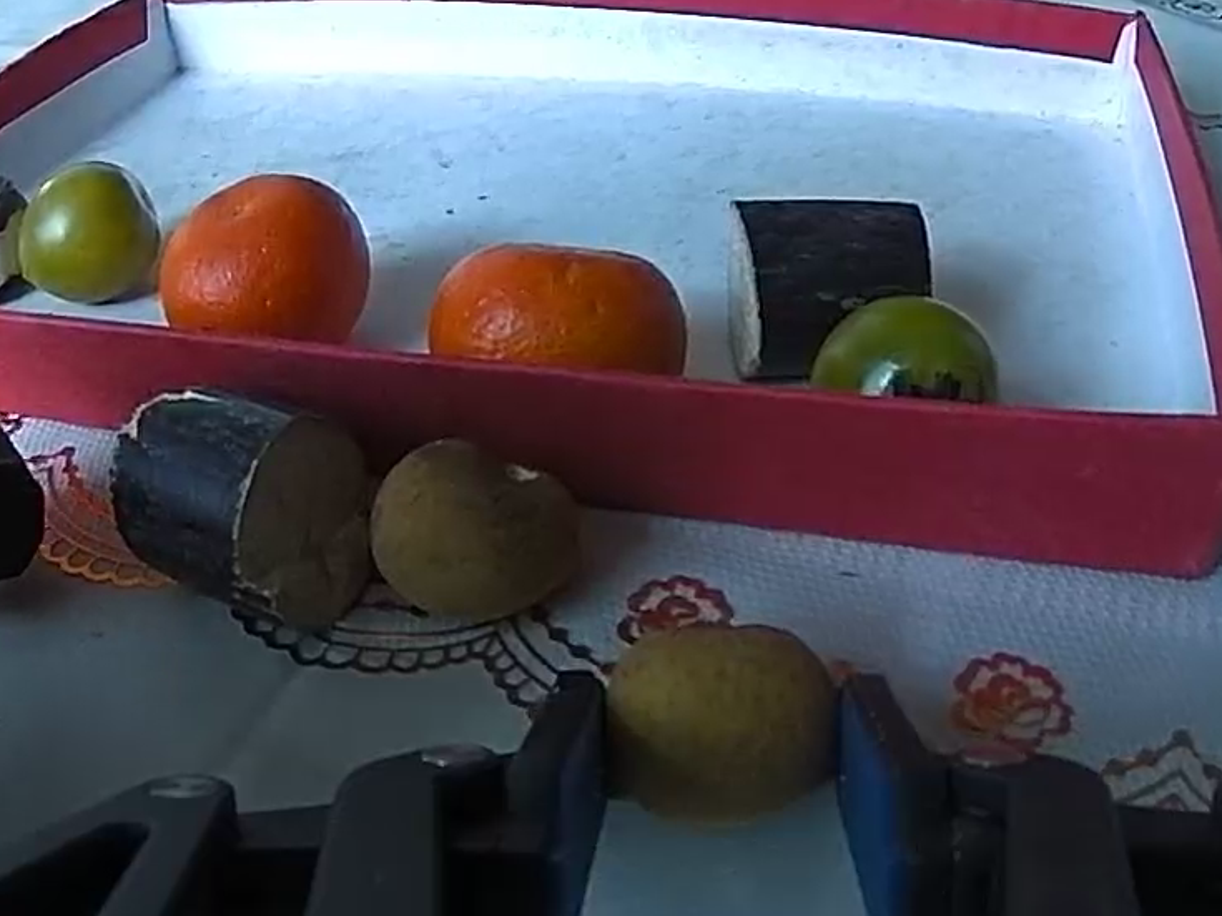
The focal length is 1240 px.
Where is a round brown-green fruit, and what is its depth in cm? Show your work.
Position in the image: (724, 717)
Opposite edges: (720, 625), (720, 823)
Size in the image = 823 − 625 = 198 px
Actual size ≈ 2.3 cm
Distance = focal length × actual size / size in the image = 1240 × 2.3 / 198 = 14.4 cm
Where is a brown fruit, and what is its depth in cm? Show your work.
Position in the image: (474, 537)
Opposite edges: (377, 499), (569, 577)
Size in the image = √((569 − 377)² + (577 − 499)²) = 207 px
Actual size ≈ 3.2 cm
Distance = focal length × actual size / size in the image = 1240 × 3.2 / 207 = 19.2 cm
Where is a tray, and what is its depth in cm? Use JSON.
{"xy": [474, 102], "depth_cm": 35.4}
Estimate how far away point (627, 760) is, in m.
0.135
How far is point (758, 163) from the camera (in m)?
0.316
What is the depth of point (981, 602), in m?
0.194
